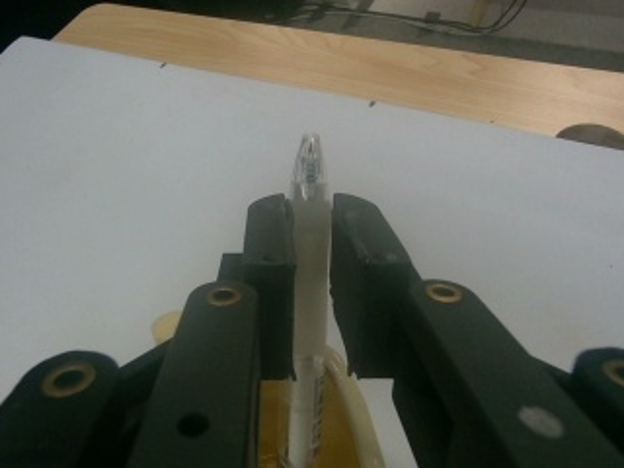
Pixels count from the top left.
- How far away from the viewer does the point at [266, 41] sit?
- approximately 16.2 inches
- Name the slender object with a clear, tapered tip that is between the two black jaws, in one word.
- Pen
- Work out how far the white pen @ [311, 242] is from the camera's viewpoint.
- approximately 4.0 inches
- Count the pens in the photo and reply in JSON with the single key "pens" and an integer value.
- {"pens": 1}
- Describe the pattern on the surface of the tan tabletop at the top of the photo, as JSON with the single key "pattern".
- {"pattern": "wood grain"}
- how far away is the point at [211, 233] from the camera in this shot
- approximately 10.9 inches
